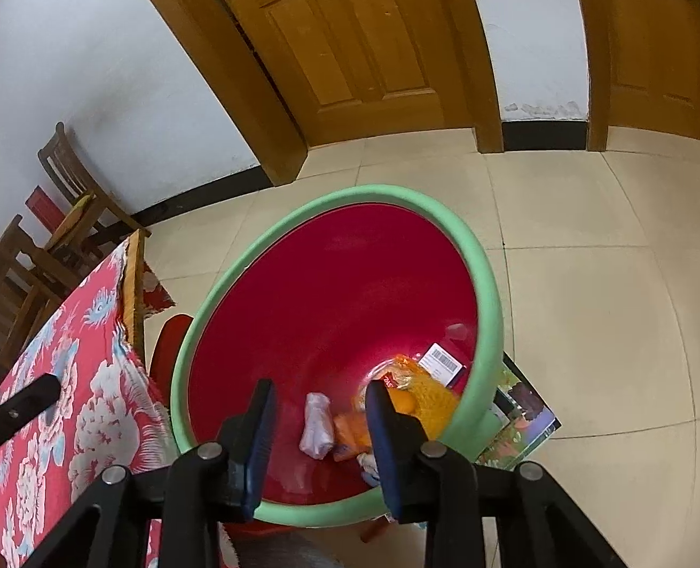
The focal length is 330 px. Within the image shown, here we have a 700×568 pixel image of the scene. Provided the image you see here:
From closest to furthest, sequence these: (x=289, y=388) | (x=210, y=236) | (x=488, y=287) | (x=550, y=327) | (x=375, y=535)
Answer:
(x=488, y=287) → (x=289, y=388) → (x=375, y=535) → (x=550, y=327) → (x=210, y=236)

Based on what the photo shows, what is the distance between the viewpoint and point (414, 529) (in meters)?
0.500

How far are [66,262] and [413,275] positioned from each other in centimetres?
181.0

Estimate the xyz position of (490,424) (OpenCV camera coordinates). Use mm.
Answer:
(74, 71, 147)

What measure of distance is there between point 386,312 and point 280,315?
121 mm

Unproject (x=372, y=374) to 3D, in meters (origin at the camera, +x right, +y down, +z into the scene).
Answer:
(0.031, 0.116, 0.413)

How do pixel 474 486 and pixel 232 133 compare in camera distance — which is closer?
pixel 474 486

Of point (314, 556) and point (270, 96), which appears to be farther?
point (270, 96)

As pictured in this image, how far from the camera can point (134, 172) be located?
56.57 inches

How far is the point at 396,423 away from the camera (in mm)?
91

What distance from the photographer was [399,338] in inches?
16.08

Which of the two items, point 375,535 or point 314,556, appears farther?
point 375,535

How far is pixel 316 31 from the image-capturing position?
1.023 m

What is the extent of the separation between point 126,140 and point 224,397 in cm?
164.6

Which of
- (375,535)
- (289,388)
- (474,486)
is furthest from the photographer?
(375,535)

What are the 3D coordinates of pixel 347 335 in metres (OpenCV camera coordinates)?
(-0.003, 0.062, 0.392)

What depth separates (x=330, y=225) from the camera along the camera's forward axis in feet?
0.949

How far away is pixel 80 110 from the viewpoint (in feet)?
3.533

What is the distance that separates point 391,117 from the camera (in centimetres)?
129.6

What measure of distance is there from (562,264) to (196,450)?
912 millimetres

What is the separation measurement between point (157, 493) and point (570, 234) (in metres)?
1.014

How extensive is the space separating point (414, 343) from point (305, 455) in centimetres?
19.1

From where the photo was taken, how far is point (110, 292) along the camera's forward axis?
0.318 metres
